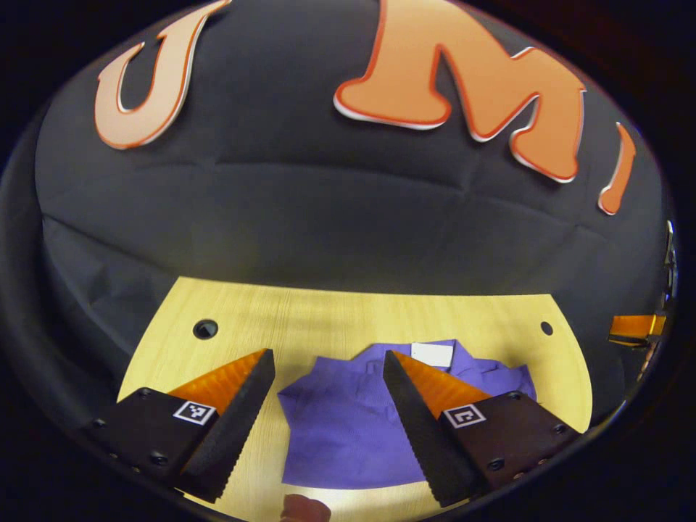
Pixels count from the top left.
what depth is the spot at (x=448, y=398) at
about 0.086 meters

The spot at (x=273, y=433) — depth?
about 0.254 meters

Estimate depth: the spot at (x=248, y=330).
about 0.408 meters

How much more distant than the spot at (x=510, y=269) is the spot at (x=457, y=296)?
about 0.087 meters

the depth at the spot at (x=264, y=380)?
about 0.121 meters

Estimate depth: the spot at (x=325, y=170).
about 0.287 meters

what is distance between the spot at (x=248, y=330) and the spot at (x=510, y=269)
about 0.593 meters

